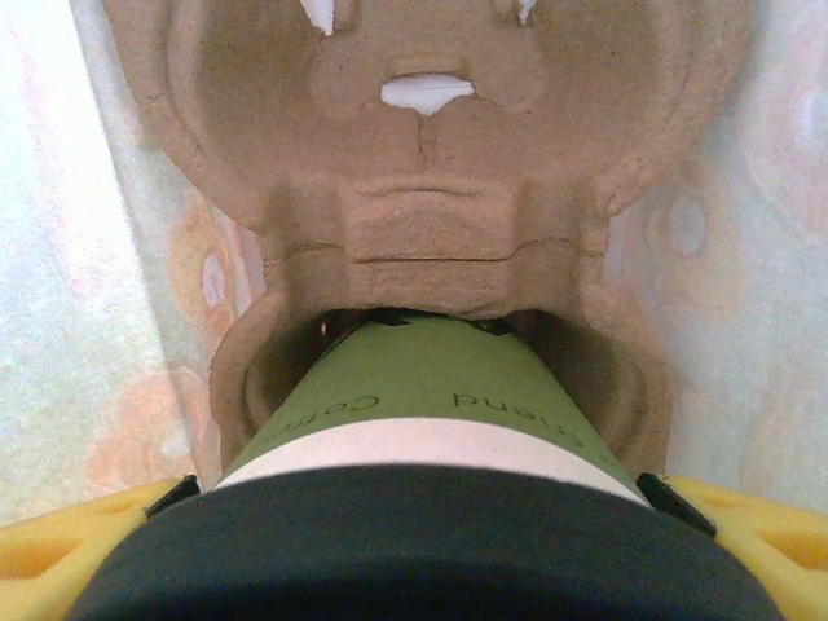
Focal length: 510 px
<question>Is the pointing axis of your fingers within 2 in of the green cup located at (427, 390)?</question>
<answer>Yes</answer>
